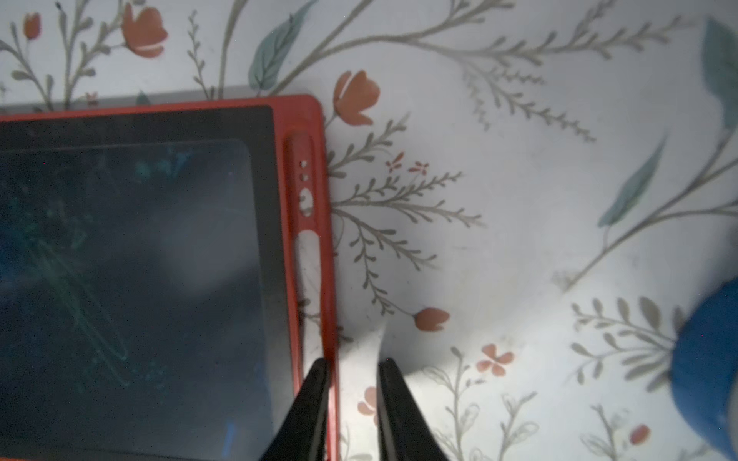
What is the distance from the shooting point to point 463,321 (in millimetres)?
90

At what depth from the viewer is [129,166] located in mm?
91

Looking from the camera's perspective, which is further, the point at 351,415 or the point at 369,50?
the point at 351,415

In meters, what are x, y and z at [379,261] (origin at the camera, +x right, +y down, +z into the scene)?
(0.007, 0.011, 0.089)

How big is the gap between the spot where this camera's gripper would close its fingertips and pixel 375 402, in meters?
0.01

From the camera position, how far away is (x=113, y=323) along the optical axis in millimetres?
103

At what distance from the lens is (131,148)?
0.09 meters

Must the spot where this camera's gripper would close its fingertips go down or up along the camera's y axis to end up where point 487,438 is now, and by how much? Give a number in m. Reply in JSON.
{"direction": "down", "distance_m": 0.024}

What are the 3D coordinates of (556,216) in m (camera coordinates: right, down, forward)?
(0.063, -0.003, 0.082)

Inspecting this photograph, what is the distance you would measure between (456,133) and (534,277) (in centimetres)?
5.1

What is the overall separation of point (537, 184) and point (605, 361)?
62mm

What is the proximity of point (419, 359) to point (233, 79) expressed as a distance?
11.0cm

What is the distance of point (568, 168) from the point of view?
0.08 m

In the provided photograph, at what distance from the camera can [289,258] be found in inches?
3.58

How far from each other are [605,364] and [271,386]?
0.12 meters

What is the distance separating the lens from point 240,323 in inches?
3.84

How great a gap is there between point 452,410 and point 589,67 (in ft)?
0.37

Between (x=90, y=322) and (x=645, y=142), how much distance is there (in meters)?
0.20

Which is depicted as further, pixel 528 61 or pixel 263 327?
pixel 263 327

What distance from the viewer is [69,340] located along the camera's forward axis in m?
0.11

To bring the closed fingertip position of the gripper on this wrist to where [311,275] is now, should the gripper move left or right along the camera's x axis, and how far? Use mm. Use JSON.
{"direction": "left", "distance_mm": 17}

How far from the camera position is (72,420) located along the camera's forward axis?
0.377 ft

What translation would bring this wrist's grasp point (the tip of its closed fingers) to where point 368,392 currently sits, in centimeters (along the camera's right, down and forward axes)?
(0.3, 0.9, 0.4)

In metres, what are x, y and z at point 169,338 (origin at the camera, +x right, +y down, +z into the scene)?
(-0.074, 0.041, 0.102)
